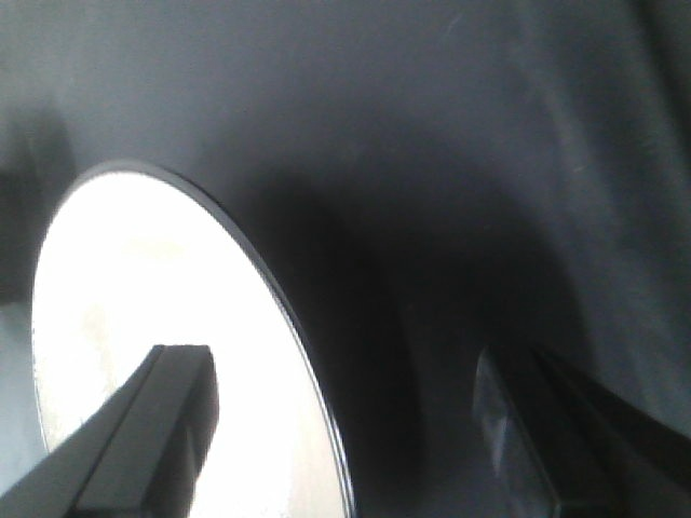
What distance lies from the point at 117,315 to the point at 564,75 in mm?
214

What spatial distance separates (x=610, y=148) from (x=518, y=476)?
9.7 centimetres

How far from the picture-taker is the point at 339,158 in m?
0.20

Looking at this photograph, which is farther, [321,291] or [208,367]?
[321,291]

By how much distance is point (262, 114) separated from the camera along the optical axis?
0.22 meters

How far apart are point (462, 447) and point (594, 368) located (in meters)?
0.05

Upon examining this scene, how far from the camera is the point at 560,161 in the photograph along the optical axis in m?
0.15

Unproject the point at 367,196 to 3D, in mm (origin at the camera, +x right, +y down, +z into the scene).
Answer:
(8, -16, 194)

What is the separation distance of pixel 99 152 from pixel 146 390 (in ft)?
0.86

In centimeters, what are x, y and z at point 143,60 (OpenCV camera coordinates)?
(-10.3, -9.3, 27.5)

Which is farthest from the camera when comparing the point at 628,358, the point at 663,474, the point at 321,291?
the point at 321,291

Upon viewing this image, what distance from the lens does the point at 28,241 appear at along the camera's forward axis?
39.9 centimetres

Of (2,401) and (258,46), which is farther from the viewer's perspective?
(2,401)

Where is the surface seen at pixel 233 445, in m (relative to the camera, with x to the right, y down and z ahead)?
(-0.046, 0.085, 0.223)

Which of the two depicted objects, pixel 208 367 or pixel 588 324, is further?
pixel 588 324

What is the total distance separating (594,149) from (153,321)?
0.19 metres

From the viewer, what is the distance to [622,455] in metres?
0.07

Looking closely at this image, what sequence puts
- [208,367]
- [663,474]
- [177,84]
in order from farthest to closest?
[177,84] > [208,367] > [663,474]

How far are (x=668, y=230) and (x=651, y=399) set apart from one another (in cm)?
4.5

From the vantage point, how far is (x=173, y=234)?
8.16 inches

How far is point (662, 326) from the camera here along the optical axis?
0.14 meters

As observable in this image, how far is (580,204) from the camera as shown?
148 mm

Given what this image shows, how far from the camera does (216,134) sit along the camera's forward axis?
242 millimetres
